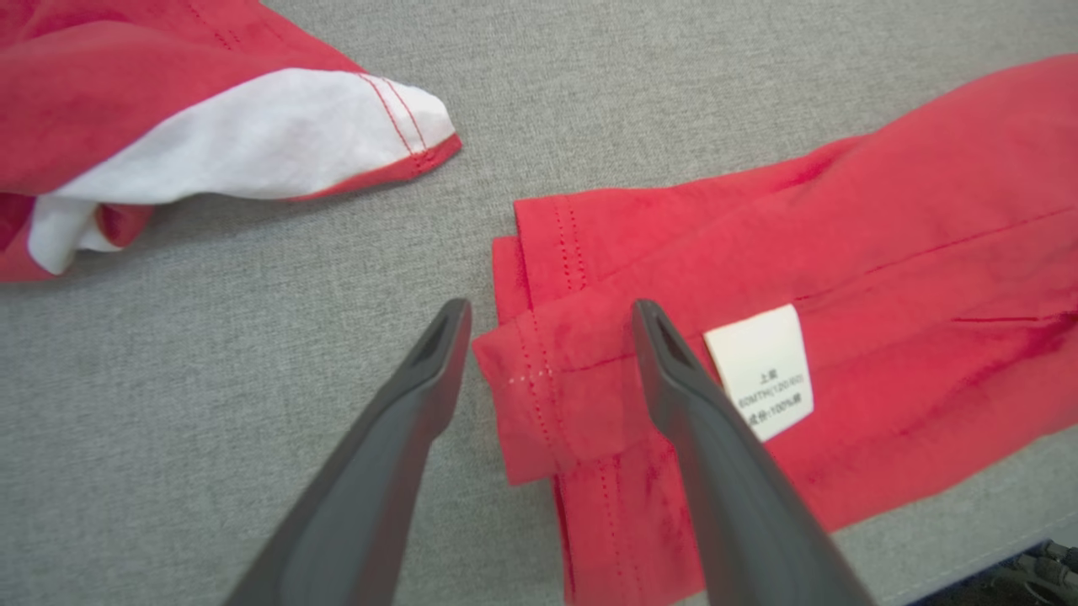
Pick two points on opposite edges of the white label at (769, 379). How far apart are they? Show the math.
True size: about 3.2 cm
Edges: (748, 318), (786, 429)
Size in the image = sqrt((786 - 748)^2 + (429 - 318)^2) = 117 px
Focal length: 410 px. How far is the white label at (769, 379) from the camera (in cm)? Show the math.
Depth = focal length * true size / size in the image = 410 * 3.2 / 117 = 11.2 cm
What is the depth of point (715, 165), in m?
0.153
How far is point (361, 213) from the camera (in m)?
0.144
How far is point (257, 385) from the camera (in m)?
0.130
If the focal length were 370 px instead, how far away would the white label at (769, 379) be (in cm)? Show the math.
Depth = focal length * true size / size in the image = 370 * 3.2 / 117 = 10.1 cm
